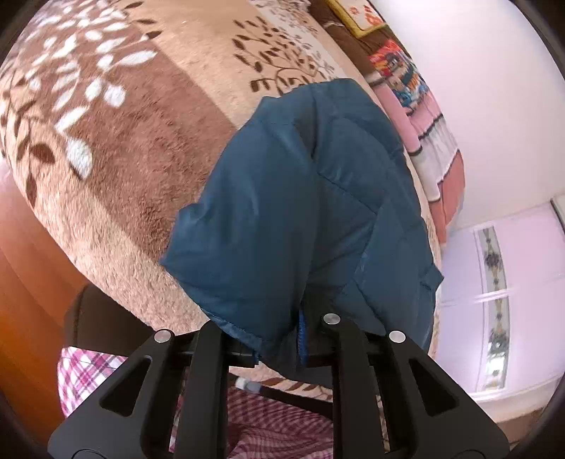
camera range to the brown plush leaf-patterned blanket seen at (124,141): 12cm
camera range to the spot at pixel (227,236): 8cm
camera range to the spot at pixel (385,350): 6cm
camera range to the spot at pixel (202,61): 17cm
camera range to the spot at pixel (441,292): 148cm
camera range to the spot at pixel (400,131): 84cm
